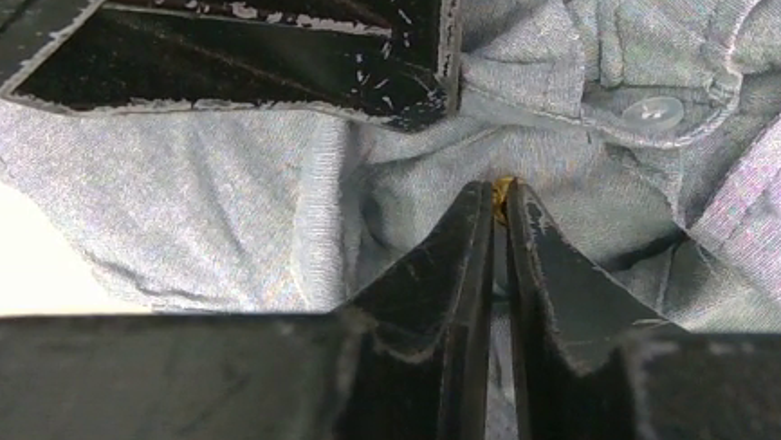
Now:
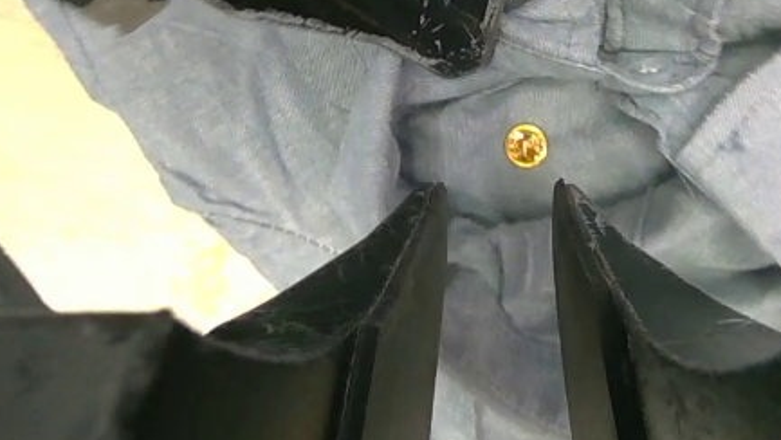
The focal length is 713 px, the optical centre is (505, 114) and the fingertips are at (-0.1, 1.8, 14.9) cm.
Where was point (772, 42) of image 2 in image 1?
out of view
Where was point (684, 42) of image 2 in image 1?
[696, 75]
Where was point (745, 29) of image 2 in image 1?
[774, 57]
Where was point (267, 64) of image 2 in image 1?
[209, 126]
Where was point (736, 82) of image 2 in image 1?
[764, 126]
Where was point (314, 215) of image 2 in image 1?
[278, 296]
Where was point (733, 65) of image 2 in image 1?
[761, 100]
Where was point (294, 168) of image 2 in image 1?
[250, 244]
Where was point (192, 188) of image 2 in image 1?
[128, 280]
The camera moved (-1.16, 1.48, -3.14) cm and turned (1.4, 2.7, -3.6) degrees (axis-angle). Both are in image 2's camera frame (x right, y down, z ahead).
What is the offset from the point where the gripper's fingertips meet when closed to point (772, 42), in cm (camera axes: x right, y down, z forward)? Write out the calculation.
Match in image 1: out of view, so can't triangulate
Depth ≈ 15.9 cm
Right of the camera = (x - centre x) × depth / focal length = (772 - 505) × 15.9 / 713 = 6.0 cm
Down from the camera = (y - centre y) × depth / focal length = (42 - 114) × 15.9 / 713 = -1.6 cm
From the fingertips = (right, down, depth) - fingertips = (6.0, -1.6, 15.9) - (-0.1, 1.8, 14.9) = (6.1, -3.4, 1.0) cm
Between the fingers? no
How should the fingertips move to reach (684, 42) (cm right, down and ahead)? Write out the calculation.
Match in image 1: (696, 75)
Lens distortion: small
Without the rotation = (696, 75) rotated by (-1.4, -2.7, 3.6) degrees = (662, 104)
Disparity in y = 104 - 42 = 62 px
Pixels from centre = 104 - 114 = -10 px
Depth = (focal length × move down - pixels from centre × move ahead) / disparity = (713 × 1.48 - (-10) × (-3.14)) / 62 = (1055.24 - 31.4) / 62 = 1023.84 / 62 = 16.5 cm
Right of the camera = (x - centre x) × depth / focal length = (684 - 505) × 16.5 / 713 = 4.1 cm
Down from the camera = (y - centre y) × depth / focal length = (42 - 114) × 16.5 / 713 = -1.7 cm
From the fingertips = (right, down, depth) - fingertips = (4.1, -1.7, 16.5) - (-0.1, 1.8, 14.9) = (4.2, -3.5, 1.6) cm
Between the fingers? no
